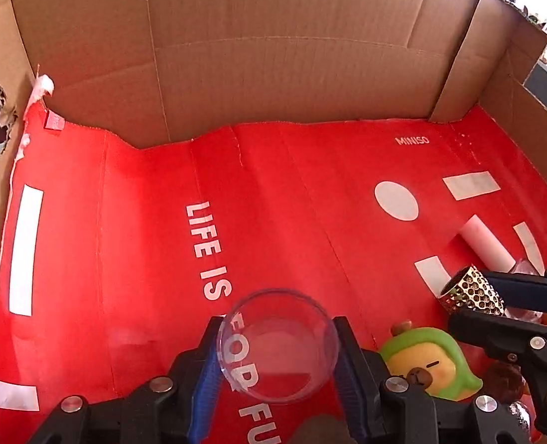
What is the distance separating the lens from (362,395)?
0.071 metres

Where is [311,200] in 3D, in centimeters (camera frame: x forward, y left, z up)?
(16.9, -2.1, 1.2)

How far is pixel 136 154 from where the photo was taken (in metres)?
0.175

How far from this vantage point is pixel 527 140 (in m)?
0.196

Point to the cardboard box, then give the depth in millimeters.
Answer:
(259, 34), 148 millimeters

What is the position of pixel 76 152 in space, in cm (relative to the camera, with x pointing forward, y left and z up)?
(13.8, 10.5, 3.9)

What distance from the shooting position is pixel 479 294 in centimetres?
12.3

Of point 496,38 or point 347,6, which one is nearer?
point 347,6

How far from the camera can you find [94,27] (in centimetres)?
10.9

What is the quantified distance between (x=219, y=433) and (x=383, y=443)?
0.070 metres

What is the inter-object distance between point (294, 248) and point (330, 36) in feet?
0.419

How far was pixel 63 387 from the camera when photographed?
0.080m

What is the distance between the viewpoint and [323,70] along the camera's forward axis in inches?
7.06

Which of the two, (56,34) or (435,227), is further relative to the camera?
(435,227)

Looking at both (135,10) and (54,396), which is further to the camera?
(135,10)

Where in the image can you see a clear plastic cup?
[278, 345]

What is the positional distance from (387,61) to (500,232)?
0.148m

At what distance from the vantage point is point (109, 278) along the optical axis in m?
0.118

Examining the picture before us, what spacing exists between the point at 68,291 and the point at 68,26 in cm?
12.5
